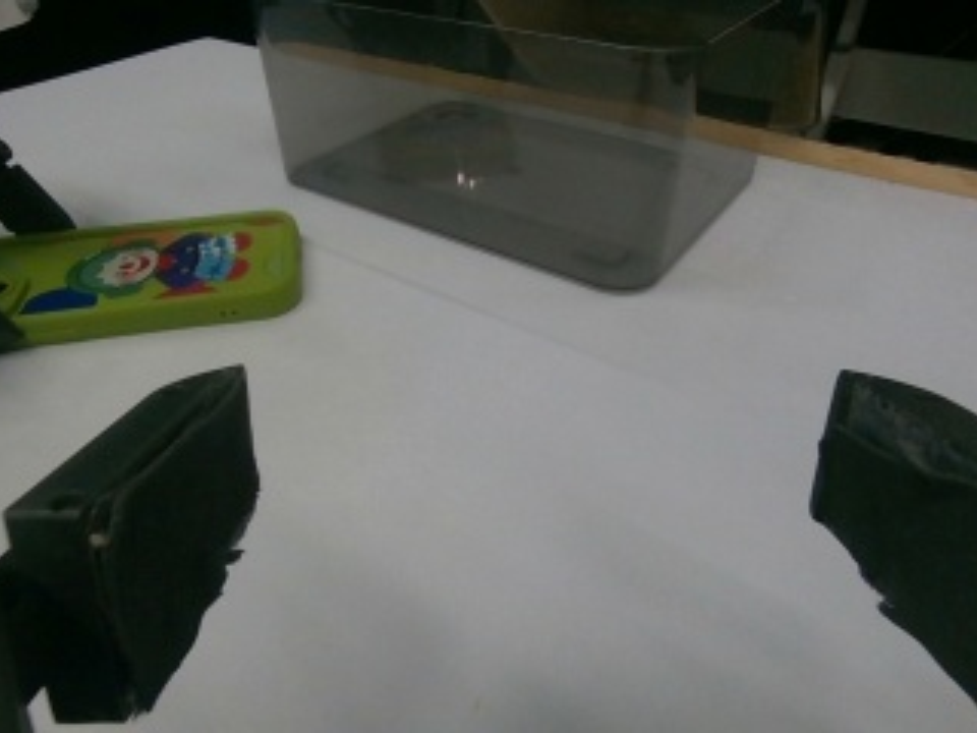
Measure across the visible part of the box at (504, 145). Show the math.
Real size ≈ 22.1 cm
Edge pixels: (282, 145), (722, 145)
Size in pixels = 722 − 282 = 440 px
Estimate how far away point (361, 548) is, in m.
0.187
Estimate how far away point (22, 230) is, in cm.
30.8
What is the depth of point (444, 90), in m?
0.277
